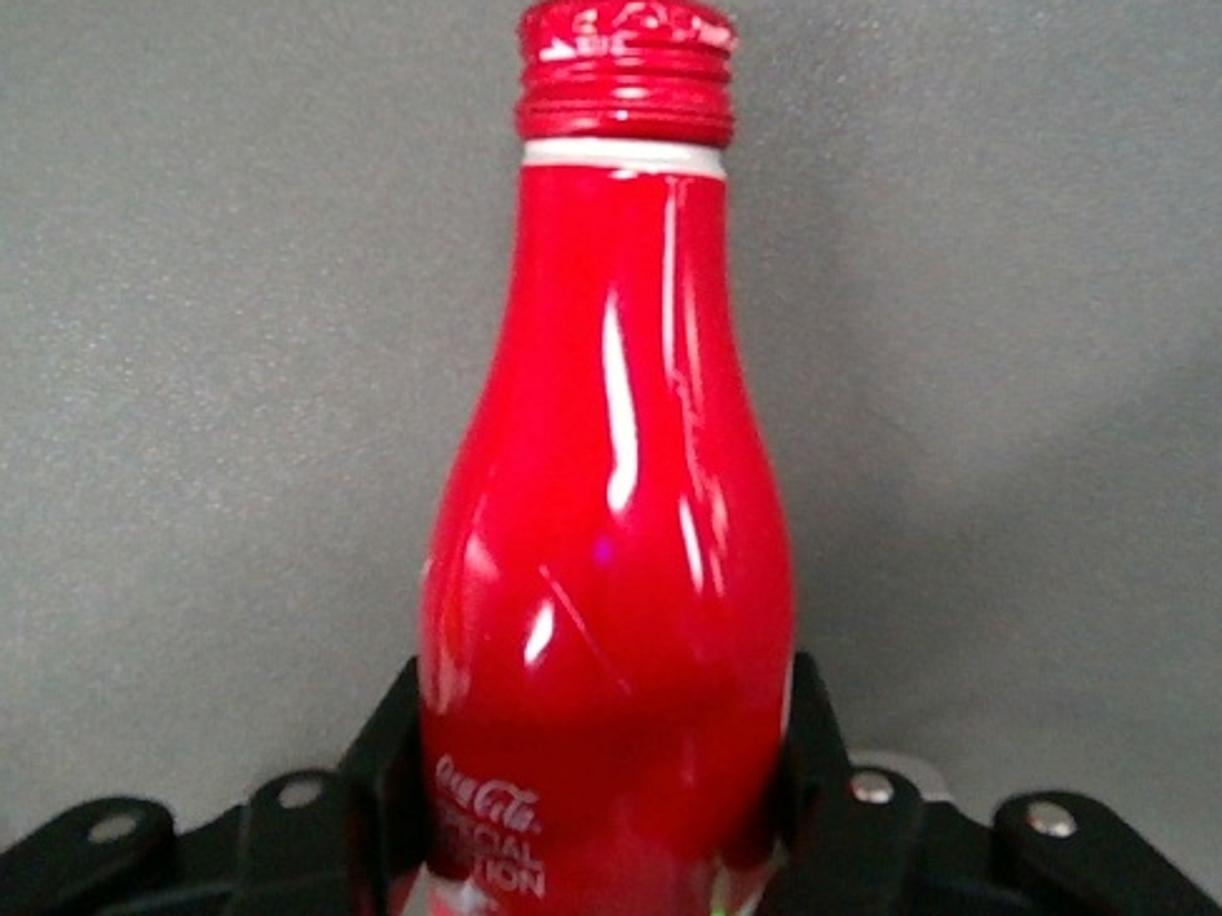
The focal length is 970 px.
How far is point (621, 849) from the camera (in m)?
0.114
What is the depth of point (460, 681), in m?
0.116
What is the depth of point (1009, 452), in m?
0.156
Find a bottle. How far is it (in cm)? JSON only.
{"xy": [605, 633], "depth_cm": 11.1}
